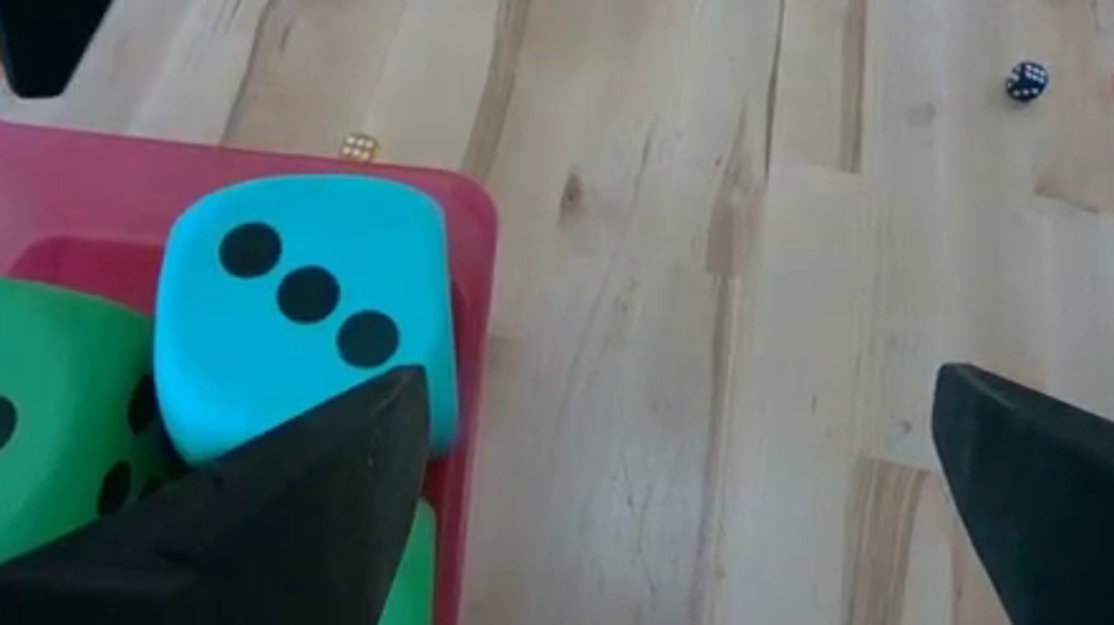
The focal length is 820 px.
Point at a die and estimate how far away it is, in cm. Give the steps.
Position in the image: (301, 303)
Endpoints: (155, 322), (450, 310)
Apparent size = √((450 − 155)² + (322 − 310)²) = 295 px
Real size ≈ 7.8 cm
Distance = focal length × real size / apparent size = 820 × 7.8 / 295 = 21.7 cm
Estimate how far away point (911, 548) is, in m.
0.311
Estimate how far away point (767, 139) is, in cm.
37.5
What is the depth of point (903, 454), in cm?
32.6
